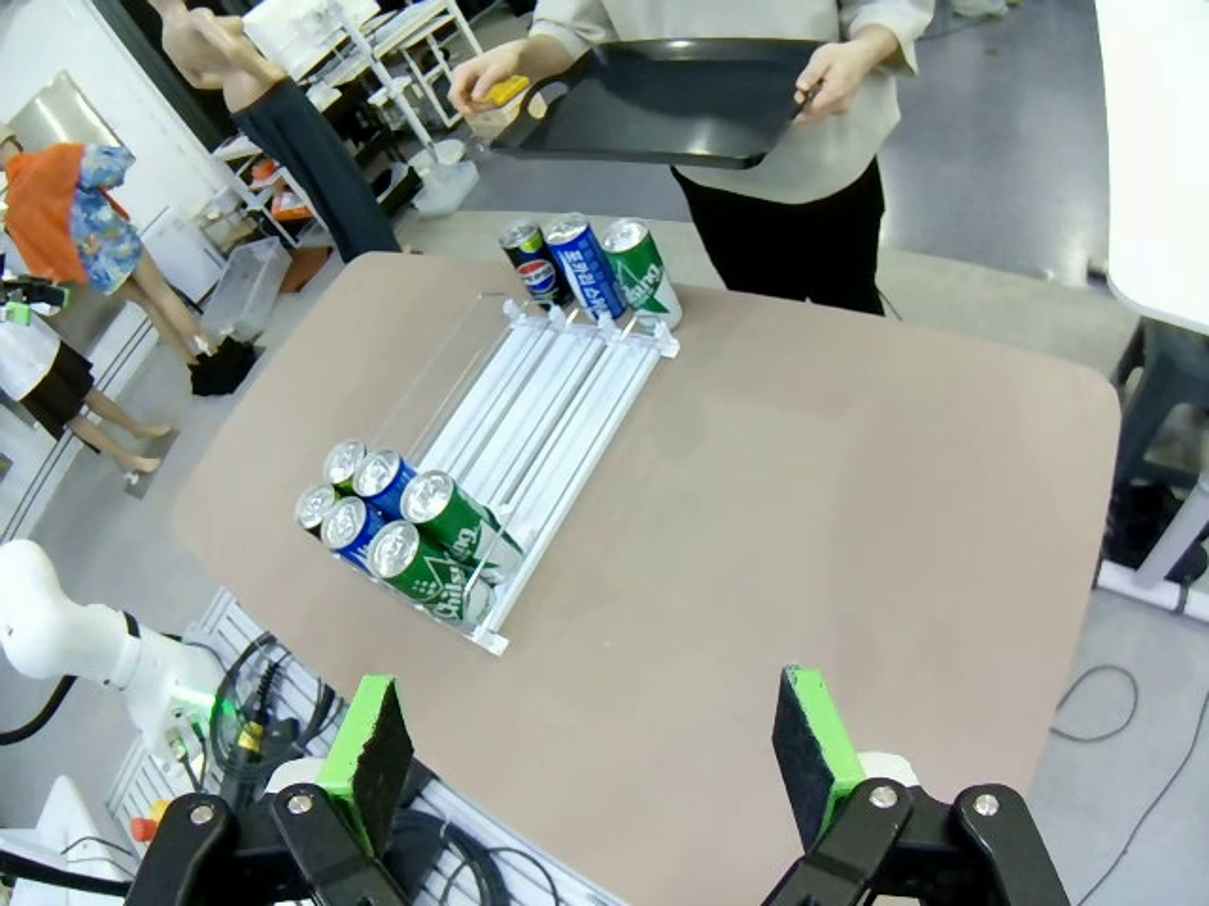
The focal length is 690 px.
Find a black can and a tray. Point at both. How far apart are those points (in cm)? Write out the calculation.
Black can: at (522, 240), depth ≈ 76.4 cm
Tray: at (703, 102), depth ≈ 65.9 cm
Gap across the image ≈ 23.8 cm
Depth gap = 76.4 - 65.9 = 10.5 cm
Total distance = √(gap across the image² + depth gap²) = √(23.8² + 10.5²) = 26.0 cm
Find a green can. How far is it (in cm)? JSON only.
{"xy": [628, 244], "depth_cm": 66.7}
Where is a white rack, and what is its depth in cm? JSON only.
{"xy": [522, 433], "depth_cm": 75.4}
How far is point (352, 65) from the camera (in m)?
2.484
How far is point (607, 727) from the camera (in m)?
0.550
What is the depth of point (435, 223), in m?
2.918
